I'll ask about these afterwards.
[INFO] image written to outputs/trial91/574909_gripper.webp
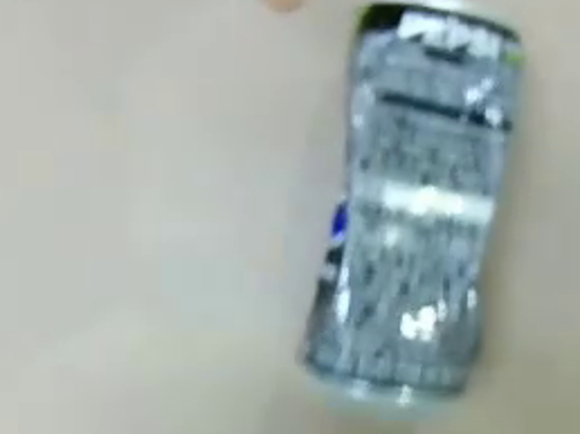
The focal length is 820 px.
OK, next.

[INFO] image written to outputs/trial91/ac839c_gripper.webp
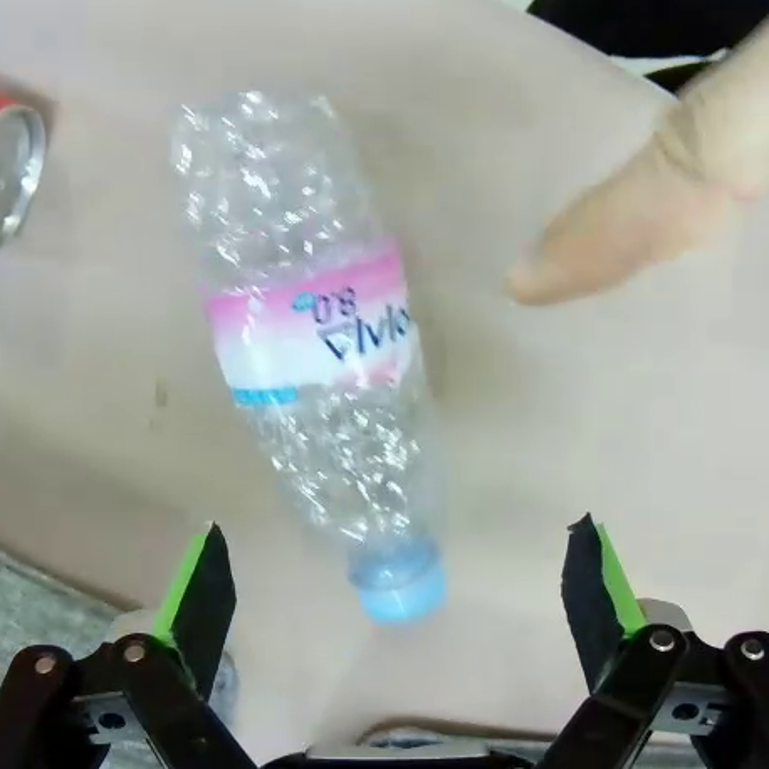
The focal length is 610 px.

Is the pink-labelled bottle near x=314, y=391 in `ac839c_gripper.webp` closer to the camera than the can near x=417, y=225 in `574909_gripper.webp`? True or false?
true
